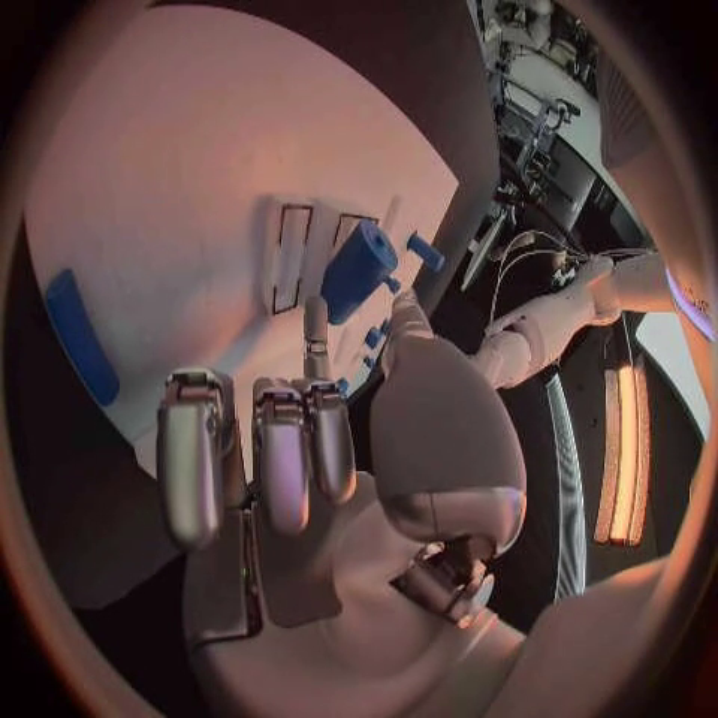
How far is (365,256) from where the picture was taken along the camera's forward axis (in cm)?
10.8

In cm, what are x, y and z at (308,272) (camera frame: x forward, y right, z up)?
(12.1, -2.9, 4.4)

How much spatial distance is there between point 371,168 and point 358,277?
0.067m

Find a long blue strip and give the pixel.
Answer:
[75, 337]

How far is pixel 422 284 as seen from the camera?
1.274ft

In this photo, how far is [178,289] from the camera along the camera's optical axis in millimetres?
71

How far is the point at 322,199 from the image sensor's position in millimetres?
105

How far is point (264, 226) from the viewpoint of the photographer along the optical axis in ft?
0.292

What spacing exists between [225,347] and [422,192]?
214 mm

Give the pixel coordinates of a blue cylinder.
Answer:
(359, 269)

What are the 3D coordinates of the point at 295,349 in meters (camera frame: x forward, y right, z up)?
(0.177, -0.053, 0.007)

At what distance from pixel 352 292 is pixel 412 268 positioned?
7.58 inches

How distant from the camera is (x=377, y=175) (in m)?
0.123

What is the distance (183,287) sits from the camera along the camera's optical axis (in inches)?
2.86

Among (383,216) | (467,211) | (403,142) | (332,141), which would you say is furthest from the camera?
(467,211)

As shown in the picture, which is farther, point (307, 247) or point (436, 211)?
point (436, 211)

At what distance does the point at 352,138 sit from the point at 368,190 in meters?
0.038

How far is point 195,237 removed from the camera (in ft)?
0.215
